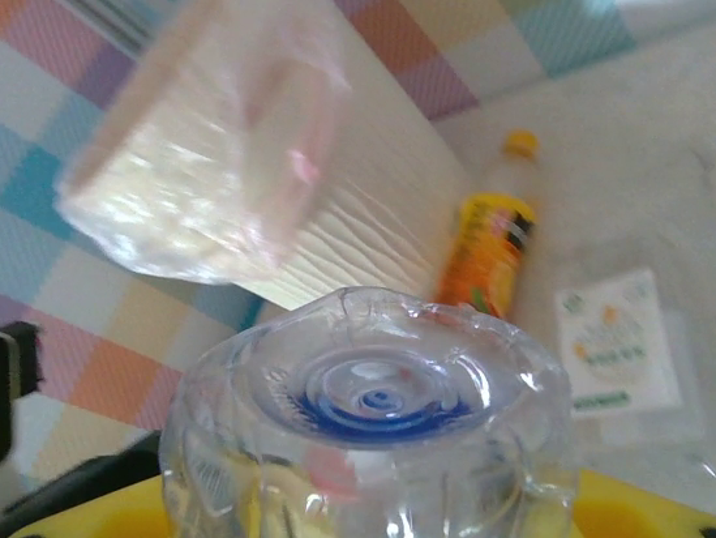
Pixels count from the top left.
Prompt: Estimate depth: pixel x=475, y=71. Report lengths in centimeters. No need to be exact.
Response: Roughly 57 centimeters from the viewpoint.

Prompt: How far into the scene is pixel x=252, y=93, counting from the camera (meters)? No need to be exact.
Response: The camera is 0.31 meters from pixel x=252, y=93.

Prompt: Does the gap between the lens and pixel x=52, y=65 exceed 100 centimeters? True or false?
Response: false

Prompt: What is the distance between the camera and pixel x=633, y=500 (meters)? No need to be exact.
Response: It's roughly 0.07 meters from the lens.

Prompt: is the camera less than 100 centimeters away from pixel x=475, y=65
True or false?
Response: true

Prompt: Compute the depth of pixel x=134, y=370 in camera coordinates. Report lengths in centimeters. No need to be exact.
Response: Around 67 centimeters.

